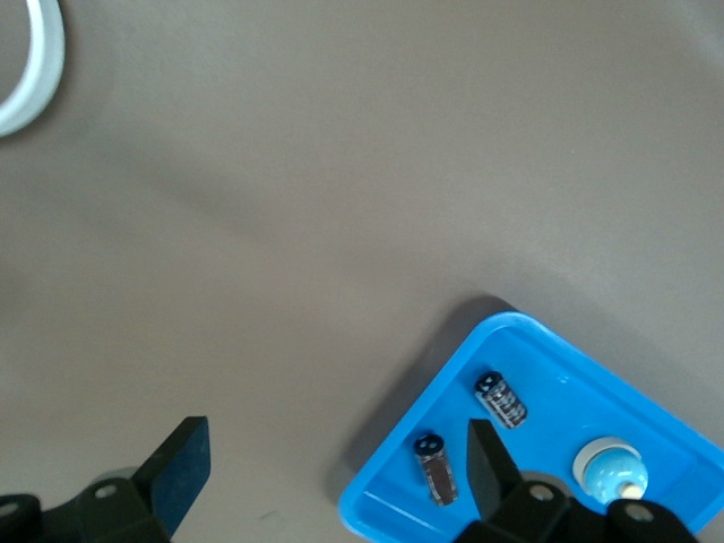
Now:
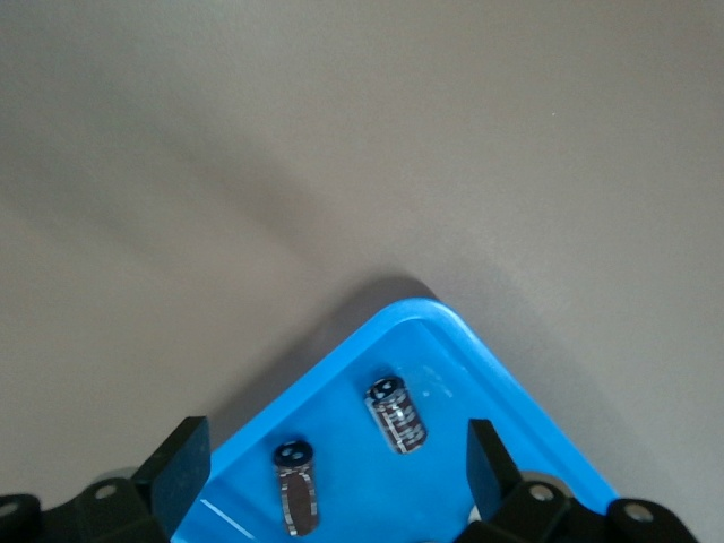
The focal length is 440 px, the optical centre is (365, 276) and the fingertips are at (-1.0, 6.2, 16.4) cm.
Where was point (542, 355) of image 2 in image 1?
[604, 331]
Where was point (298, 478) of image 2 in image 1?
[437, 462]
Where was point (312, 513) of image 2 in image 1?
[452, 486]
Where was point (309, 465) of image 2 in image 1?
[443, 451]
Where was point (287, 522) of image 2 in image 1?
[435, 496]
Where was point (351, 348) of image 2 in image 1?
[460, 360]
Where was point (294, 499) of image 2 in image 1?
[437, 478]
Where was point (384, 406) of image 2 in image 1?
[491, 396]
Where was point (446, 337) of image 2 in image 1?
[527, 336]
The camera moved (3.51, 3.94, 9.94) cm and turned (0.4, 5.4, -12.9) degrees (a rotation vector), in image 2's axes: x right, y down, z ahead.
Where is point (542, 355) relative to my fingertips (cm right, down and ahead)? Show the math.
In image 1: (604, 331)
Lens distortion: small
With the camera's turn undone = (604, 331) rotated by (-0.4, -5.4, 12.9) degrees = (536, 377)
Shift in y = 377 - 355 = 22 px
Pixels from centre = 377 - 276 = 101 px
Depth = (focal length * move down - pixels from centre * move ahead) / shift = (440 * 3.94 - 101 * 9.94) / 22 = (1733.6 - 1003.94) / 22 = 729.66 / 22 = 33.2 cm
Right of the camera = (x - centre x) * depth / focal length = (542 - 365) * 33.2 / 440 = 13.4 cm
Down from the camera = (y - centre y) * depth / focal length = (355 - 276) * 33.2 / 440 = 6.0 cm
From the fingertips = (right, down, depth) - fingertips = (13.4, 6.0, 33.2) - (-1.0, 6.2, 16.4) = (14.4, -0.2, 16.8) cm
Between the fingers? no
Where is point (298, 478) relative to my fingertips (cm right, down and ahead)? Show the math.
In image 1: (437, 462)
Lens distortion: small
With the camera's turn undone = (437, 462) rotated by (-0.4, -5.4, 12.9) degrees = (352, 471)
Shift in x = 352 - 298 = 54 px
Pixels from centre = 352 - 365 = -13 px
Depth = (focal length * move right - pixels from centre * move ahead) / shift = (440 * 3.51 - (-13) * 9.94) / 54 = (1544.4 - (-129.22)) / 54 = 1673.62 / 54 = 31.0 cm
Right of the camera = (x - centre x) * depth / focal length = (298 - 365) * 31.0 / 440 = -4.7 cm
Down from the camera = (y - centre y) * depth / focal length = (478 - 276) * 31.0 / 440 = 14.2 cm
From the fingertips = (right, down, depth) - fingertips = (-4.7, 14.2, 31.0) - (-1.0, 6.2, 16.4) = (-3.7, 8.0, 14.6) cm
Between the fingers? no
